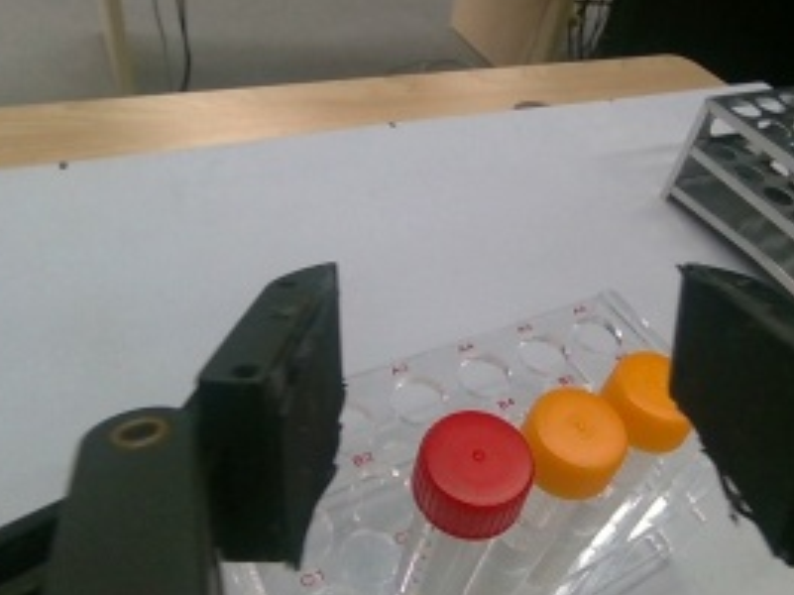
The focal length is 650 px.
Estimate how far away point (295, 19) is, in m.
2.173
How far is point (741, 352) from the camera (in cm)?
8.8
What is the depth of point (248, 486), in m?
0.073
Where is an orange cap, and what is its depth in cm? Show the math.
Location: (572, 429)
Edge pixels: (563, 388), (590, 494)
Apparent size = sqrt((590 - 563)^2 + (494 - 388)^2) = 109 px
True size: about 2.2 cm
Depth = focal length * true size / apparent size = 650 * 2.2 / 109 = 13.1 cm
